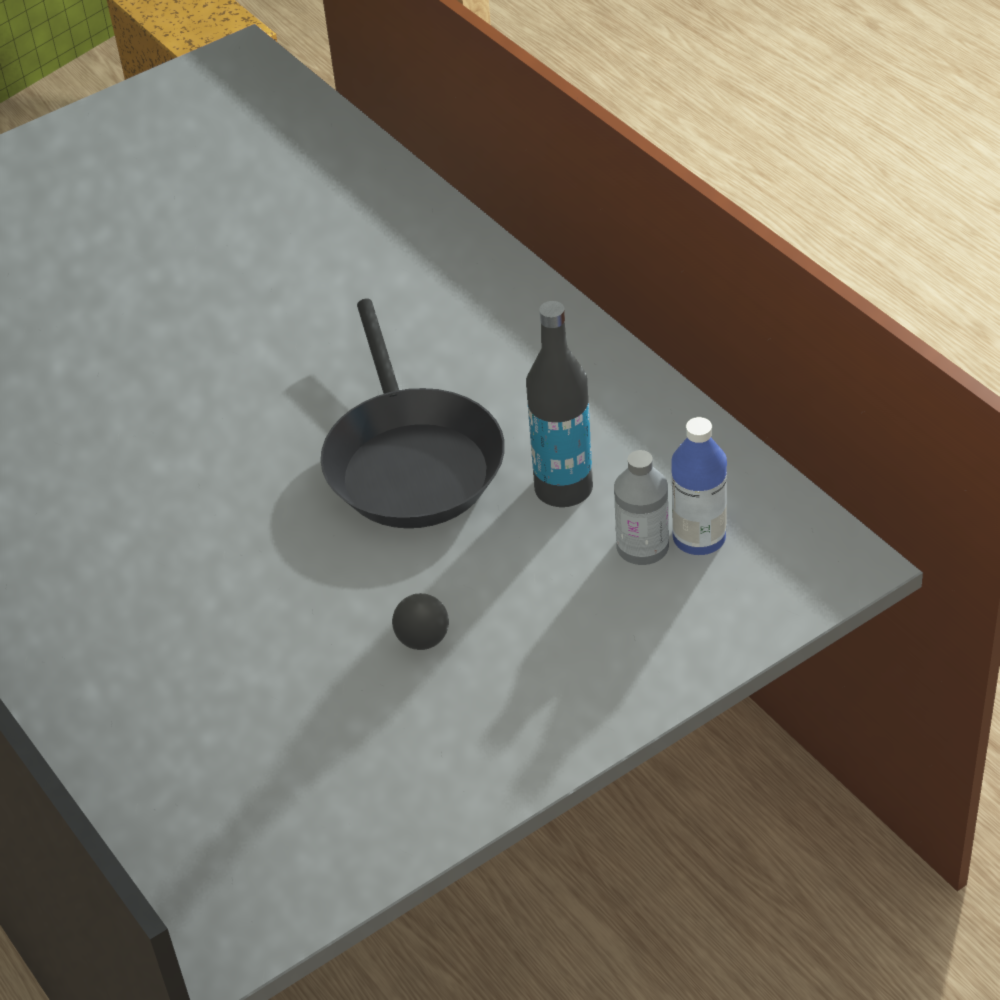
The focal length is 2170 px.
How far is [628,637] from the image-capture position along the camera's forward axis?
8.580 ft

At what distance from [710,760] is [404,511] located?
0.924 metres

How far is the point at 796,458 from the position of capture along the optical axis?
3070mm

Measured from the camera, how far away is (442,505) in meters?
2.788

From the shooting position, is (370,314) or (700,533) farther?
(370,314)

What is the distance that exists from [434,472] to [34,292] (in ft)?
2.383

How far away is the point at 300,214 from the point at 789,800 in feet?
3.896

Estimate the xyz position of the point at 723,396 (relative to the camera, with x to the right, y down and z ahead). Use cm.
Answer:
(32.7, -15.1, 316.3)

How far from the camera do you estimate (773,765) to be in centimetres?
346.2

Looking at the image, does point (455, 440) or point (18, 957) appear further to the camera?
point (18, 957)

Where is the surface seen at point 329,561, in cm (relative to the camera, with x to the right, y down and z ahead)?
(-21.6, 7.8, 273.7)

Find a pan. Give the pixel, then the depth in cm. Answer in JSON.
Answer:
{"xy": [410, 448], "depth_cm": 286.6}

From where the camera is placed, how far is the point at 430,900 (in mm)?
3326

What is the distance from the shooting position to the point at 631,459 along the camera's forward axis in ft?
8.567

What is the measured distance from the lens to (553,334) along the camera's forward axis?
2598 millimetres

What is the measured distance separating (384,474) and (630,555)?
0.360m

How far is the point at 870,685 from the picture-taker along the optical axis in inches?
125.94

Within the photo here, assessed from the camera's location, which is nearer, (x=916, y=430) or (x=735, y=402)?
(x=916, y=430)
